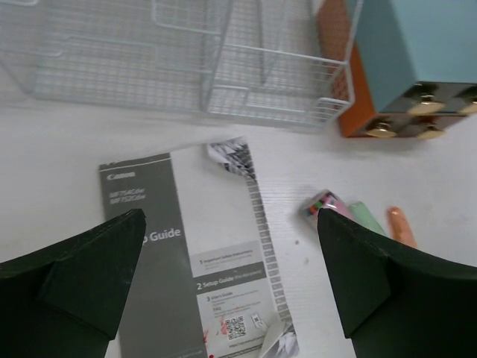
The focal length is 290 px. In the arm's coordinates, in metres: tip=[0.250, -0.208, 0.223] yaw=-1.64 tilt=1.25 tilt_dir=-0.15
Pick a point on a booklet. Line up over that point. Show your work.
Booklet: at (186, 246)
Where the gripper would land: (193, 257)
Error right in the picture ~ -0.009 m
Error up in the picture ~ 0.012 m
Picture right, in the arm's axes = (cos(yaw), sin(yaw)) = (cos(-1.64), sin(-1.64)) = (-0.069, -0.998)
Picture up, in the arm's axes = (-sin(yaw), cos(yaw)) = (0.998, -0.069)
Move = error right * picture right + error up * picture up = -0.009 * (-0.069, -0.998) + 0.012 * (0.998, -0.069) = (0.013, 0.008) m
New position = tip + move = (0.250, -0.208) + (0.013, 0.008) = (0.263, -0.200) m
Length of the move = sqrt(0.013**2 + 0.008**2) = 0.015 m
Lined up to begin with (within 0.02 m)? 0.015 < 0.02, so yes
